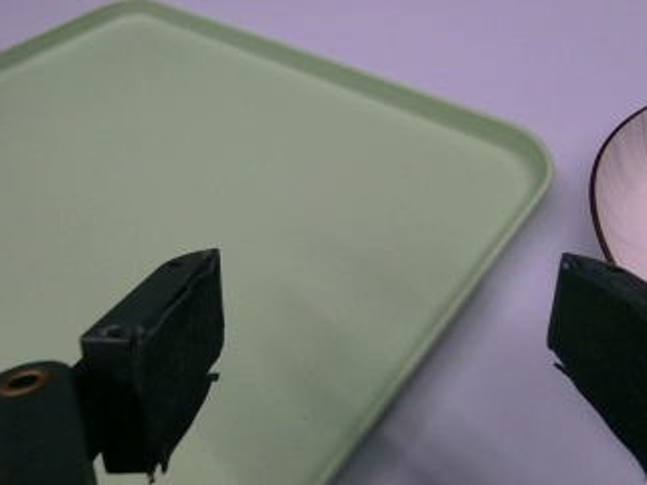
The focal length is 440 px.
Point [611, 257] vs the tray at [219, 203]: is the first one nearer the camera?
yes
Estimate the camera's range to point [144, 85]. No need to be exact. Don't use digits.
twelve inches
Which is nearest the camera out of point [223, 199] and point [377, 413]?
point [377, 413]
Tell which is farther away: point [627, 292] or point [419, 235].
point [419, 235]
